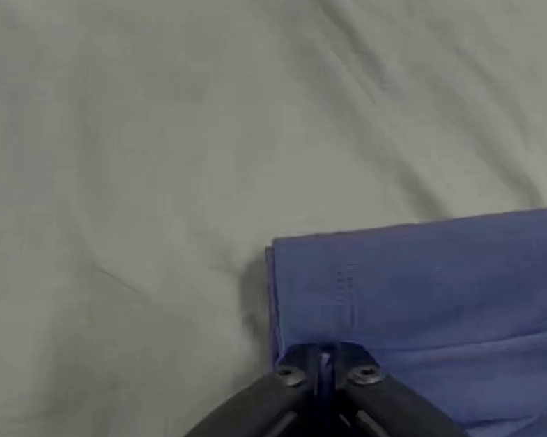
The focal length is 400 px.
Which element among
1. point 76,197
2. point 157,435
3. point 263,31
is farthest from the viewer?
point 263,31

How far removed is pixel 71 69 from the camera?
0.541 ft

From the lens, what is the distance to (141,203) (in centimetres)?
14.2

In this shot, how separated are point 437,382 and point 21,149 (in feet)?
0.609

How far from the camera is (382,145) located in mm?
147

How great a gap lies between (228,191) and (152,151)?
0.035 metres

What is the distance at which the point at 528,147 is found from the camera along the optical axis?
147 mm

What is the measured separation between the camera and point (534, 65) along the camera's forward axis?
170 mm

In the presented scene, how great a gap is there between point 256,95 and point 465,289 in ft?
0.357

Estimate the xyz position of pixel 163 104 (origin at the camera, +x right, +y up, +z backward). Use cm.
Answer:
(-4.6, 4.6, -15.6)

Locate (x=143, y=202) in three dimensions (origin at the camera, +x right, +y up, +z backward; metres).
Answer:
(-0.048, 0.005, -0.142)

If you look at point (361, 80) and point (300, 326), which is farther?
point (361, 80)

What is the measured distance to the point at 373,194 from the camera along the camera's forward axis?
0.454 ft

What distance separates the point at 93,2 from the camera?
185 mm

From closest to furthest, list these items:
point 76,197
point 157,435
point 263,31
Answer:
point 157,435
point 76,197
point 263,31

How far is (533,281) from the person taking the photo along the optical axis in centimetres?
11.6

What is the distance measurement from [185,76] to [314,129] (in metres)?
0.062

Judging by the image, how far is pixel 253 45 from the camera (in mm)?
169

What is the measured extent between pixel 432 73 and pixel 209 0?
4.69 inches

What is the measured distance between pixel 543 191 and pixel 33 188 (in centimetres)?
20.9

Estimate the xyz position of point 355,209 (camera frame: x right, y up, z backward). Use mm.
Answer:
(28, 3, -136)

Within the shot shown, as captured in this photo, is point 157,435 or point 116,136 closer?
point 157,435
